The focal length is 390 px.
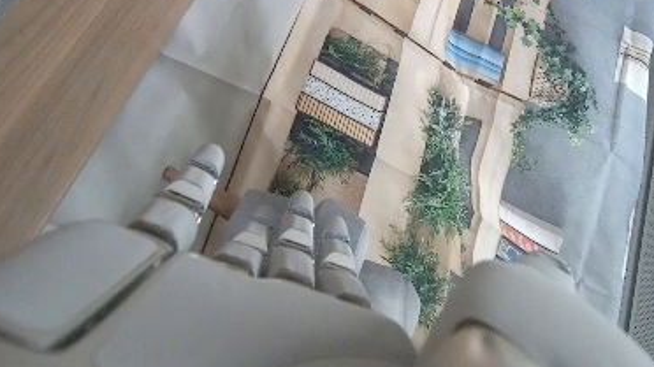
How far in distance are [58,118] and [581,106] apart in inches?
33.40

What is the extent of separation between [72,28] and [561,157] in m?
0.765

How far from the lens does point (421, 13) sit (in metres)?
0.723

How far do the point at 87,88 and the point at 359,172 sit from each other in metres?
0.337

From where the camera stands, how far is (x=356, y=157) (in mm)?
581

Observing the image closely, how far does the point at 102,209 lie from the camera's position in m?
0.512

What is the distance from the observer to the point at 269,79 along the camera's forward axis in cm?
57.3

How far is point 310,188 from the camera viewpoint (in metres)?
0.547

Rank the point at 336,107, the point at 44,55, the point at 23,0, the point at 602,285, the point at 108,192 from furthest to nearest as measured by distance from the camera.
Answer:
the point at 602,285 → the point at 336,107 → the point at 108,192 → the point at 44,55 → the point at 23,0

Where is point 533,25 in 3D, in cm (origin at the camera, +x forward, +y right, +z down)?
(78.5, 43.4, -30.5)

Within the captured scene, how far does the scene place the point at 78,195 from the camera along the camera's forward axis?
50.7 cm

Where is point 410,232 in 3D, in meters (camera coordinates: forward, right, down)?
(0.574, 0.127, 0.069)

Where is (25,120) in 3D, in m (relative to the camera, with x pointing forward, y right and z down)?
(0.350, -0.247, -0.048)

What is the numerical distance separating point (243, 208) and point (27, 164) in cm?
23.0

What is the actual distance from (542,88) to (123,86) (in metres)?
0.723

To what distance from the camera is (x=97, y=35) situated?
0.392 m

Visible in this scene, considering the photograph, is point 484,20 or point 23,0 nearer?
point 23,0

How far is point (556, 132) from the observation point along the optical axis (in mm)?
729

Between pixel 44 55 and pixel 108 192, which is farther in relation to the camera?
pixel 108 192

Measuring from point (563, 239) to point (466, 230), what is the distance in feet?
0.810

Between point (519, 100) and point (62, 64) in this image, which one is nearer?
point (62, 64)

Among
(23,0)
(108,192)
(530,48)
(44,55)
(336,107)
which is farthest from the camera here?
(530,48)

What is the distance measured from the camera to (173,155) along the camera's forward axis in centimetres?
54.8
